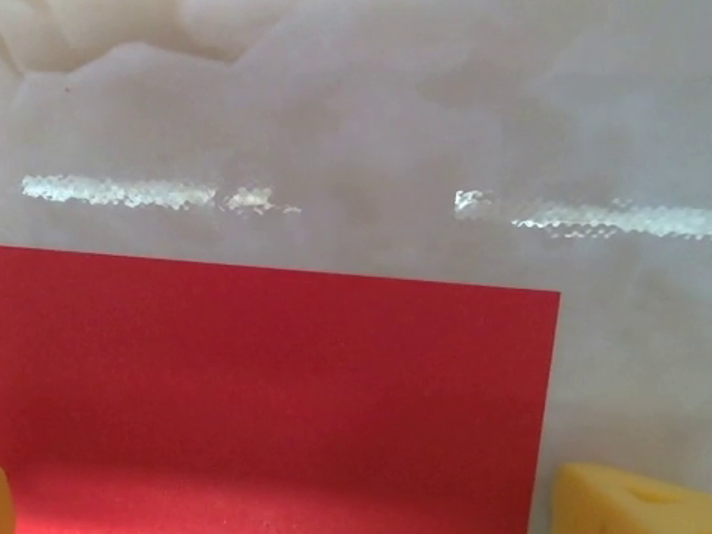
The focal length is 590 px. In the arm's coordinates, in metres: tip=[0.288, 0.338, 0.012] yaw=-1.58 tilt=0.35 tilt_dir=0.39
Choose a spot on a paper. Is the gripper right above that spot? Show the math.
Paper: pixel (246, 400)
Where the gripper would land: (283, 480)
Gap right in the image ≈ -0.006 m
Gap up in the image ≈ 0.014 m
Image right, in the arm's axes = (cos(yaw), sin(yaw)) = (cos(-1.58), sin(-1.58)) = (-0.009, -1.000)
Image up, in the arm's axes = (-sin(yaw), cos(yaw)) = (1.000, -0.009)
Move = gap right × image right + gap up × image up = -0.006 × (-0.009, -1.000) + 0.014 × (1.000, -0.009) = (0.014, 0.006) m
New position = tip + move = (0.288, 0.338) + (0.014, 0.006) = (0.302, 0.344) m
Length of the move = √(0.014² + 0.006²) = 0.015 m
Lined up (within 0.02 m)? 0.015 < 0.02, so yes
